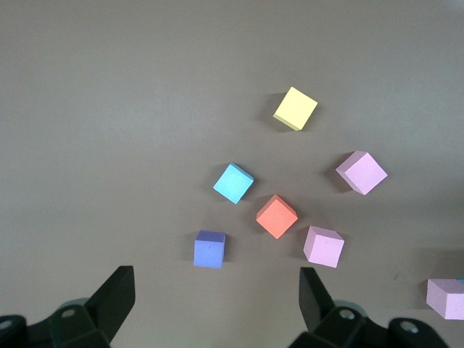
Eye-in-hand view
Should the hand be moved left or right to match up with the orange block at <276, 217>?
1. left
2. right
2. right
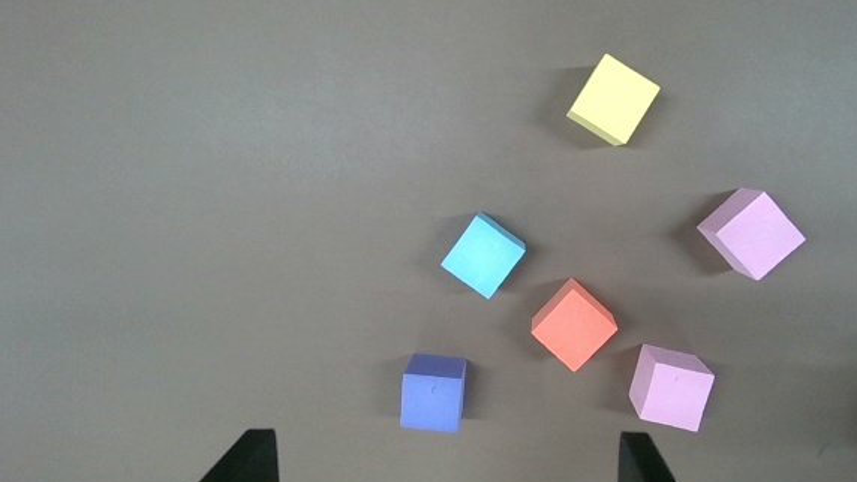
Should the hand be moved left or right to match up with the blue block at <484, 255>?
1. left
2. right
2. right
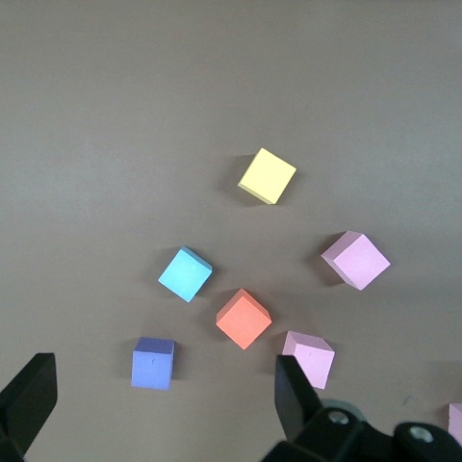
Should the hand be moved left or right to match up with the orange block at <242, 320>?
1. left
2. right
2. right
